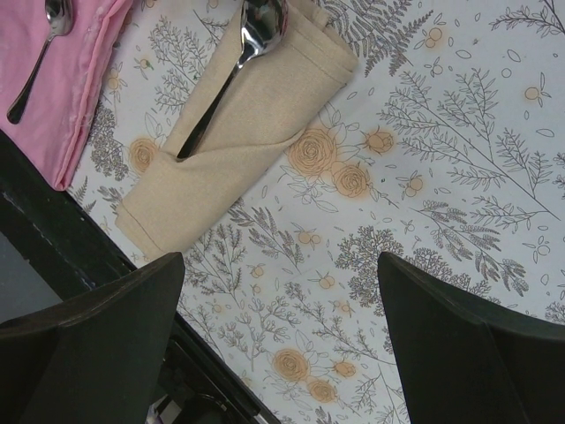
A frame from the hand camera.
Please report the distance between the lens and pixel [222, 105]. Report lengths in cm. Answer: It's roughly 28.8 centimeters from the lens.
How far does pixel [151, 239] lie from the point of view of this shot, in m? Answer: 0.345 meters or so.
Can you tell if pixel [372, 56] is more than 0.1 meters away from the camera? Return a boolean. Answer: True
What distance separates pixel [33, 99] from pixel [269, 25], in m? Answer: approx 0.291 meters
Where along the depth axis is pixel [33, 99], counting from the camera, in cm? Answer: The camera is 36.7 centimeters from pixel [33, 99].
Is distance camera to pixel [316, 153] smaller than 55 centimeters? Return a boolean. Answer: True
